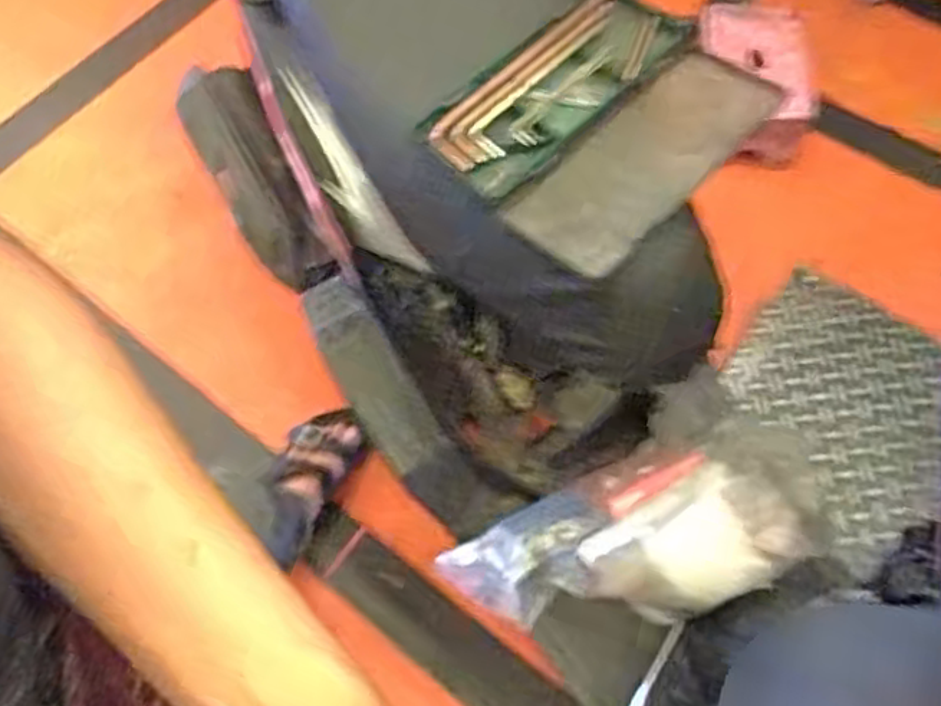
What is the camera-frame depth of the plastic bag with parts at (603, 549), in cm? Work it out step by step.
Edge pixels: (448, 585), (814, 481)
True span parallel to the image plane ≈ 40.0 cm
Apparent span = √((814 − 448)² + (585 − 481)²) = 380 px
Focal length ≈ 870 px
Depth = focal length × true span ÷ apparent span = 870 × 40.0 ÷ 380 = 91.6 cm
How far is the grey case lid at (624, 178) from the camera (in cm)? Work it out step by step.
Edge pixels: (543, 249), (750, 72)
True span parallel to the image plane ≈ 21.6 cm
Apparent span = √((750 − 543)² + (249 − 72)²) = 272 px
Depth = focal length × true span ÷ apparent span = 870 × 21.6 ÷ 272 = 69.1 cm
